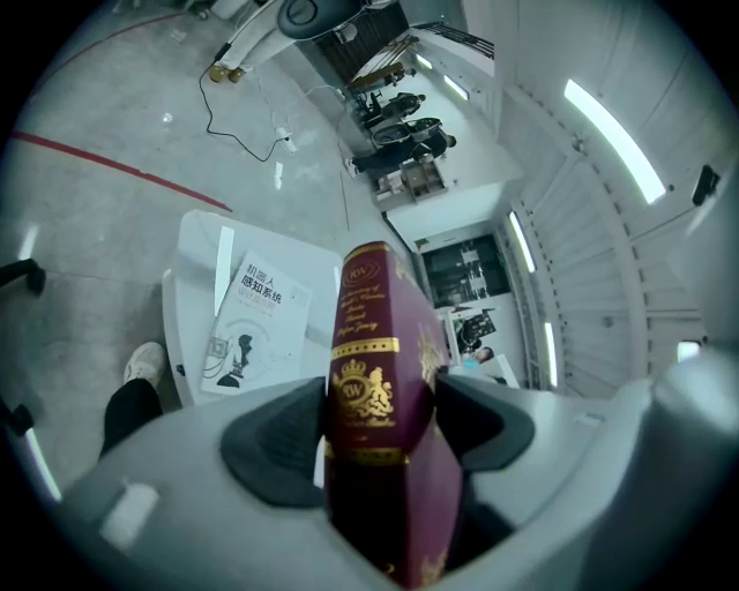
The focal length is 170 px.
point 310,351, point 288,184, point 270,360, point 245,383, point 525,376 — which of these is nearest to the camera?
point 245,383

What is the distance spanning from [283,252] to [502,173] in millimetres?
3759

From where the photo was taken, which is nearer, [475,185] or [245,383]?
[245,383]

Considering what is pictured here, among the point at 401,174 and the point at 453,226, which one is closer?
the point at 401,174

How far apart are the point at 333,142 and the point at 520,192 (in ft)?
11.658

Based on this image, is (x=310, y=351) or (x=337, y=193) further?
(x=337, y=193)

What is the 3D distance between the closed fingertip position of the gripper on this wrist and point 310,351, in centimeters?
35.1

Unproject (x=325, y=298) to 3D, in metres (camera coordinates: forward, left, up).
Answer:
(0.507, 0.162, -0.018)

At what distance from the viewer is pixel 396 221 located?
3.401 metres

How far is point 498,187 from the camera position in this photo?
2.551 m

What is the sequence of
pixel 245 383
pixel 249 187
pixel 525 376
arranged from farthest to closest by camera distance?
pixel 525 376 → pixel 249 187 → pixel 245 383

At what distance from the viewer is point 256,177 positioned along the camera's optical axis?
0.787 m

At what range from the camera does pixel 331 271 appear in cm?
57.4

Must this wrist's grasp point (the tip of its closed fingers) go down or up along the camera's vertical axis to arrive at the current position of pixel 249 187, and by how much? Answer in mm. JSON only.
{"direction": "up", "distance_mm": 633}

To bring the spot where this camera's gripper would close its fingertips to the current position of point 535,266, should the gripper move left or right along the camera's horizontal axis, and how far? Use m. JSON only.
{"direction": "right", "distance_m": 2.798}

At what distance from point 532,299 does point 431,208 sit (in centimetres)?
313.6

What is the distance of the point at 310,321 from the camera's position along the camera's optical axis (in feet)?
1.398

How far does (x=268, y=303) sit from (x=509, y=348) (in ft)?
18.164

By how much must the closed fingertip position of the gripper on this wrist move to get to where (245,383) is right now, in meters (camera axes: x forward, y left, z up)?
(0.125, 0.237, -0.104)

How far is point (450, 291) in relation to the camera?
185.80 inches

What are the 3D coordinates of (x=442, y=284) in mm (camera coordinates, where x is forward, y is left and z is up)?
(4799, -1816, 224)

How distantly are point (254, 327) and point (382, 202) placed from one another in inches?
124.15

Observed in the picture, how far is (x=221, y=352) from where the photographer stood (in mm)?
214

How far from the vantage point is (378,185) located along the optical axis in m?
3.059

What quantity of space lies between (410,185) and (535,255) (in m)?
2.835

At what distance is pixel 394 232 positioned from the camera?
3.883m

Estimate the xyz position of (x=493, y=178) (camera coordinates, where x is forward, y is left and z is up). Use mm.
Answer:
(2443, -2038, 2039)
